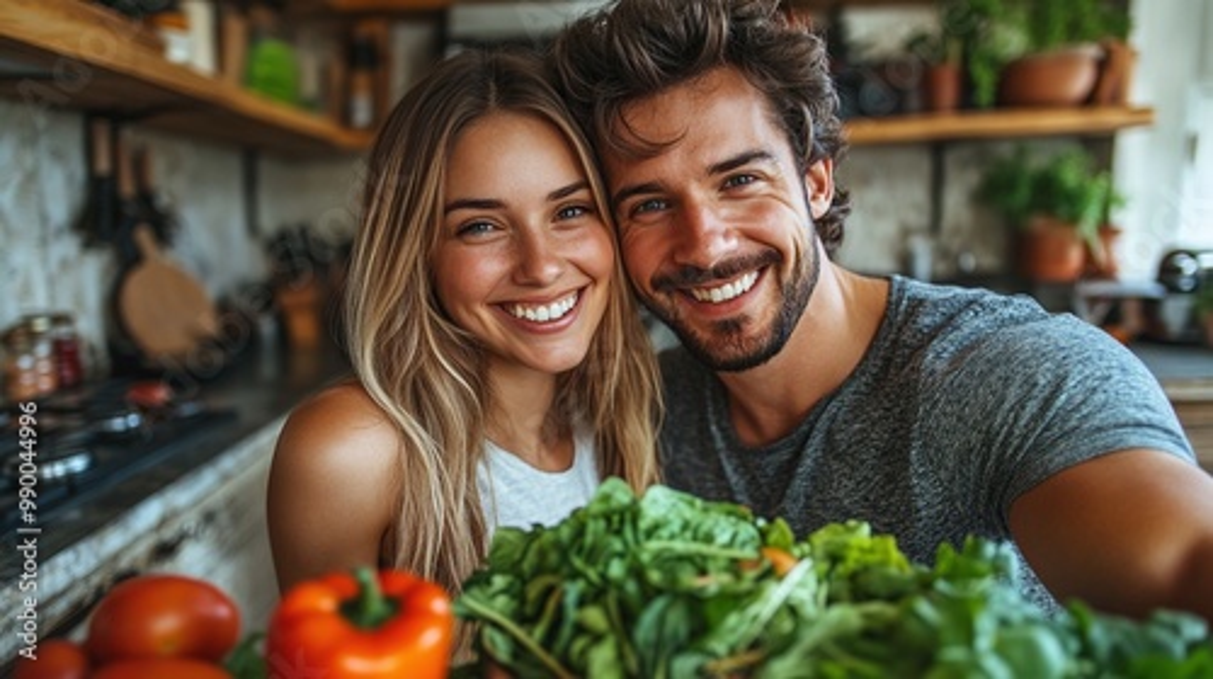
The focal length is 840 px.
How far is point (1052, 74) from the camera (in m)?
2.629
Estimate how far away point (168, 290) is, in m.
2.250
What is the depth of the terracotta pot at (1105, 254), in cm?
282.4
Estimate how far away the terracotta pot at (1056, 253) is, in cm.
283.2
